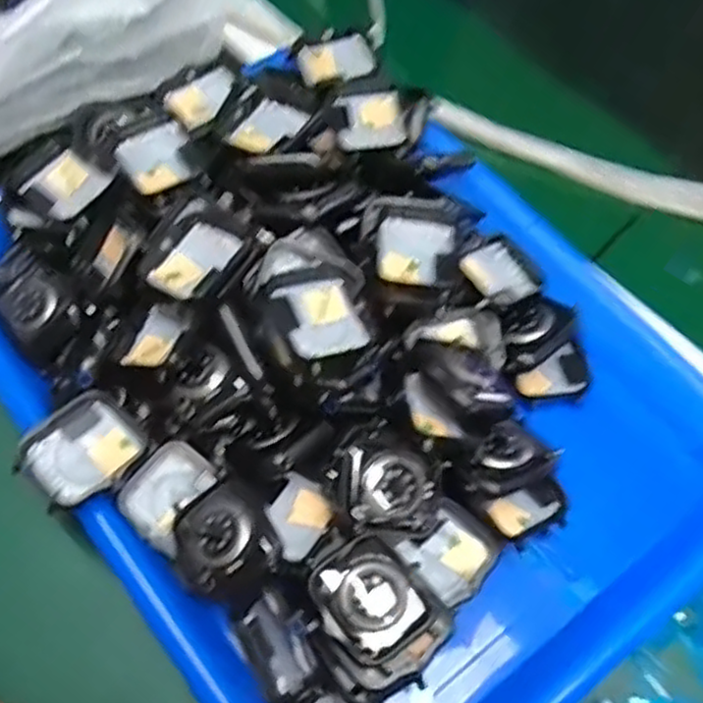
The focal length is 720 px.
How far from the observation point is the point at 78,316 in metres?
0.325

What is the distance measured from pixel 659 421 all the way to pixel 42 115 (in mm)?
337

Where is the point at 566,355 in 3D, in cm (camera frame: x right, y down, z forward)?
(10.3, 0.3, 35.1)

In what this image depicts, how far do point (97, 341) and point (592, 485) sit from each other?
0.727ft

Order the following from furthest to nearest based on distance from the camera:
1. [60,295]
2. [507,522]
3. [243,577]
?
[60,295] > [507,522] > [243,577]

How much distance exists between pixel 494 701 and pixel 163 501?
15.4 cm

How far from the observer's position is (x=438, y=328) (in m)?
0.327

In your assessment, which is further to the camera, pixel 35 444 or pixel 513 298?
pixel 513 298

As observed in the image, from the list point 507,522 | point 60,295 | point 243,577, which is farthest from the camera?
point 60,295

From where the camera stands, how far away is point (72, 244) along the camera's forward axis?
1.094ft

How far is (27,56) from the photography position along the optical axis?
34.6cm

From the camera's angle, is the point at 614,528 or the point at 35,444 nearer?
the point at 35,444

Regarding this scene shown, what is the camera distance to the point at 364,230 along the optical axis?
327mm

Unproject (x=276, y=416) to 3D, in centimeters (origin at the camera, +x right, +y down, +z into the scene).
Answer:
(-3.2, 2.8, 30.3)

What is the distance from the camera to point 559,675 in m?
0.267

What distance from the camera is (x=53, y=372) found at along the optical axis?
32.6 centimetres

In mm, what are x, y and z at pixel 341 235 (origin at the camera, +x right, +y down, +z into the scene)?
(-5, -52, 336)

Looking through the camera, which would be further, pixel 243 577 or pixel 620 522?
pixel 620 522

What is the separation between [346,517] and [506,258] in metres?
0.158

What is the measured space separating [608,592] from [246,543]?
0.502 ft

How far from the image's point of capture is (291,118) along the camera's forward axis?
356 millimetres

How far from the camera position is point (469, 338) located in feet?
1.074

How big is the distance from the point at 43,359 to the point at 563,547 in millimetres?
246
